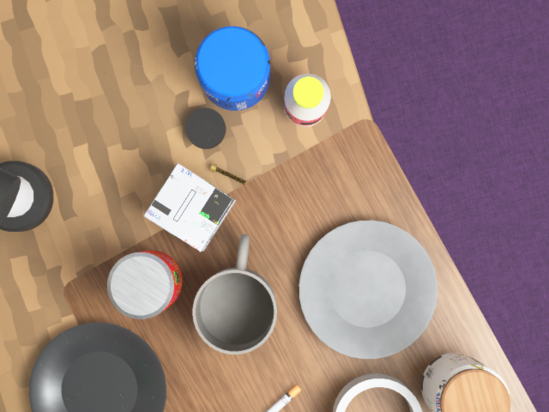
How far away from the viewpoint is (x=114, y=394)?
1.351m

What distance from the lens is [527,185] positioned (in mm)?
2163

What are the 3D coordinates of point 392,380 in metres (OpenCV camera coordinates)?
(0.123, 0.181, 1.309)

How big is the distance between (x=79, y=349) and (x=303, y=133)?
13.15 inches

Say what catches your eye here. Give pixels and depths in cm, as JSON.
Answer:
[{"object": "bottle", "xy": [306, 99], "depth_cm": 123.2}, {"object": "can", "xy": [144, 284], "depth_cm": 123.5}]

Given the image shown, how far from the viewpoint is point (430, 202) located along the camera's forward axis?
2162 mm

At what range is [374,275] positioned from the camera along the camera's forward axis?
1353 mm

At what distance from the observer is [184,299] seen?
135.7 cm

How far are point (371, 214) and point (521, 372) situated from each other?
0.902 meters

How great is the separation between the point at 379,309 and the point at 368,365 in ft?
0.202

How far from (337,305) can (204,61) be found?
1.006 ft

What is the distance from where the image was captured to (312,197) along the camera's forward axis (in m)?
1.359

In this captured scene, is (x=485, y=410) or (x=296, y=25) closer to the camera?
(x=485, y=410)

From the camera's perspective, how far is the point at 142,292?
123.5cm

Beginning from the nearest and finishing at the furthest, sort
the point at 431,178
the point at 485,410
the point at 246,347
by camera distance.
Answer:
the point at 485,410
the point at 246,347
the point at 431,178

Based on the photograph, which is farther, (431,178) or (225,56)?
(431,178)

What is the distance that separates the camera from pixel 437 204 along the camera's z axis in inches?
85.13

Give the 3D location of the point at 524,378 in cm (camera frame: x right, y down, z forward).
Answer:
(42.8, 29.4, 215.6)
